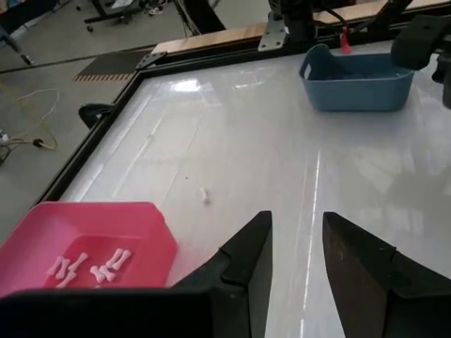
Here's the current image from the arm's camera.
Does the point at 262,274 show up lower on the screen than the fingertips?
Yes.
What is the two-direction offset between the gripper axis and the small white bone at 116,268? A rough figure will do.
Left: 19 cm, down: 17 cm.
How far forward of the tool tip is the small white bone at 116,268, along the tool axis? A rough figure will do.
20 cm.
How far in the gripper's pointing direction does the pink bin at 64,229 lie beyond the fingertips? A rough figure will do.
24 cm.
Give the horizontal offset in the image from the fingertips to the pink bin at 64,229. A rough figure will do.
Left: 28 cm.
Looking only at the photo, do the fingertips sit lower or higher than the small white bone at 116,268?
Higher.
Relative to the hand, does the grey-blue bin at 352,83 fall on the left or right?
Right.
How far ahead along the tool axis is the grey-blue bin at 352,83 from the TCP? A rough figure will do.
31 cm.
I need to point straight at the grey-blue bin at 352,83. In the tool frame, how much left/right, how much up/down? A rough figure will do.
Right: 9 cm, up: 3 cm.
